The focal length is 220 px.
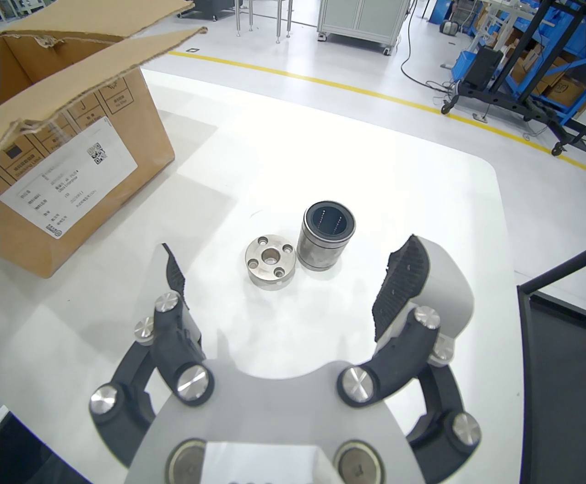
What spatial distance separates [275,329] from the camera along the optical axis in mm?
223

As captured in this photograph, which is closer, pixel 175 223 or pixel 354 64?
pixel 175 223

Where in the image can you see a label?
(69, 182)

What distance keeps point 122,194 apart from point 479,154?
2044 millimetres

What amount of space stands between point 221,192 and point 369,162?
0.24 meters

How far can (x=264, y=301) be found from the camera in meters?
0.24

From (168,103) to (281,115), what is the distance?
234 mm

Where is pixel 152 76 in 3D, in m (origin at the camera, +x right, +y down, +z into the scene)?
(-0.310, -0.383, 0.507)

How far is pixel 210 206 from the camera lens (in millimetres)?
304

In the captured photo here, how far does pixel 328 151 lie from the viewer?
0.37m

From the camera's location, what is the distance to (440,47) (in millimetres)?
2858

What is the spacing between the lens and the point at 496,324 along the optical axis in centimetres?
22.6

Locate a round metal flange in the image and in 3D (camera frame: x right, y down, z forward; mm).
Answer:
(269,266), at (-13, 34, 233)

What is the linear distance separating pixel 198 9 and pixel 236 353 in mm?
4533

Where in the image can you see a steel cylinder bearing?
(325, 239)

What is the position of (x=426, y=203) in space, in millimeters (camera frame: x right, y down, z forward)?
(219, -47, 318)

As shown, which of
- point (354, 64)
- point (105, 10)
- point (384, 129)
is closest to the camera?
point (105, 10)

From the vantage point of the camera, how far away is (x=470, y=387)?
195mm

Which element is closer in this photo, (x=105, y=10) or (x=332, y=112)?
(x=105, y=10)

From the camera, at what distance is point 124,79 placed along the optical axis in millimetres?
230
